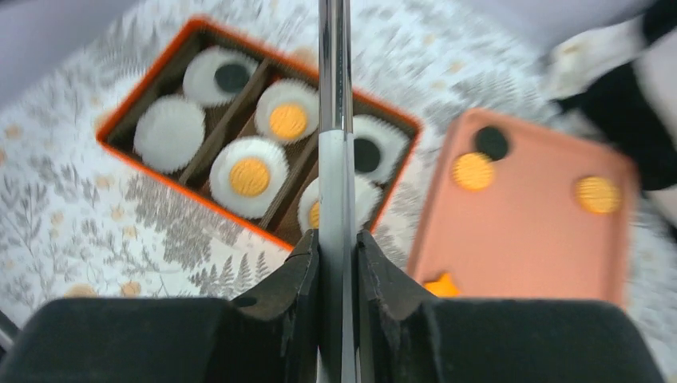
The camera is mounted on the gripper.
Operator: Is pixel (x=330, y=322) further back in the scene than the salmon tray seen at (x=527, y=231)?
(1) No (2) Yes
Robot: (1) No
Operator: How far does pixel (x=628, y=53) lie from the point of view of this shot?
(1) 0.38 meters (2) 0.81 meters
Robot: (1) 0.38 meters
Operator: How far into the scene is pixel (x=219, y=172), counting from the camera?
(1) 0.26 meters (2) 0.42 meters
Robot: (2) 0.42 meters
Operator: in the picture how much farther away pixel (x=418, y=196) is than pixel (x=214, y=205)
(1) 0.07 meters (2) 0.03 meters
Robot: (1) 0.07 meters
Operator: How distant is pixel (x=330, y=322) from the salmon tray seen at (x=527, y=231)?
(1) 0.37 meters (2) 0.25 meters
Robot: (1) 0.37 meters
